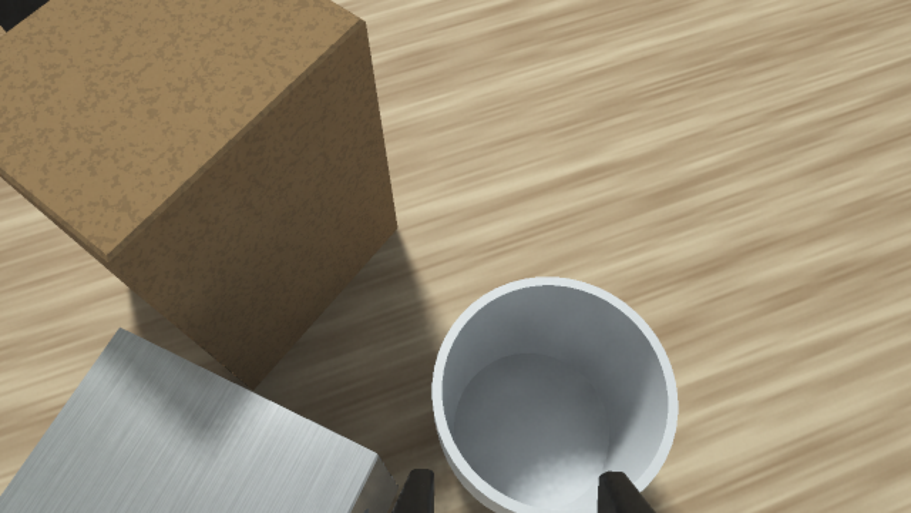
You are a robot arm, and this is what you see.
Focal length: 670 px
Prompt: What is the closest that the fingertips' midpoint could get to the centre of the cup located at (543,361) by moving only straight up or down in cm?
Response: 2.9

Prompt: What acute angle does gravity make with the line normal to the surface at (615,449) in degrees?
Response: 82

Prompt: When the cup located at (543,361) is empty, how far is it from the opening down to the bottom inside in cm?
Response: 4.6

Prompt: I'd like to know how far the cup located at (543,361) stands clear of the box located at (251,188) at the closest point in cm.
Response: 4.6

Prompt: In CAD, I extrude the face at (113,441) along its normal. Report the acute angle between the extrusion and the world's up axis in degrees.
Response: 0

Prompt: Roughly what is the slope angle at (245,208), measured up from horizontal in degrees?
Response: 90

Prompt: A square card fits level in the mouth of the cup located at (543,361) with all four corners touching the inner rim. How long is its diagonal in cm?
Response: 5.0

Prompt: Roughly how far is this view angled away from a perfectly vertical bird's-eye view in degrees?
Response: 25

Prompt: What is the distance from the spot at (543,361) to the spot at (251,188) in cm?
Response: 10.1

